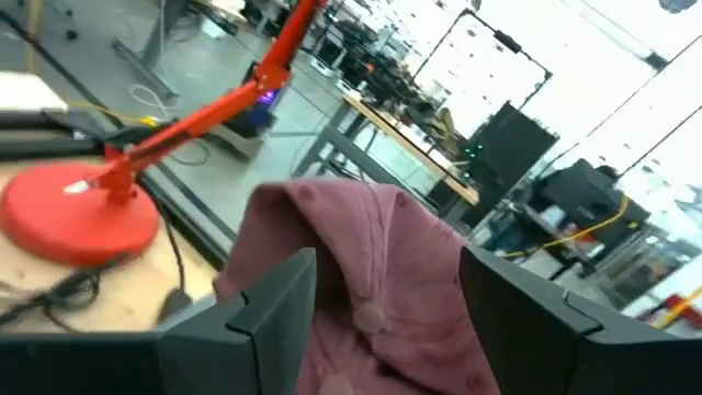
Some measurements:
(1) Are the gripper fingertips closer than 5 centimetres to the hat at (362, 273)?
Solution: no
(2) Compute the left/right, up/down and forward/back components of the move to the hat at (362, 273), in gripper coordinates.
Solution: 0.6 centimetres left / 4.2 centimetres down / 5.9 centimetres forward
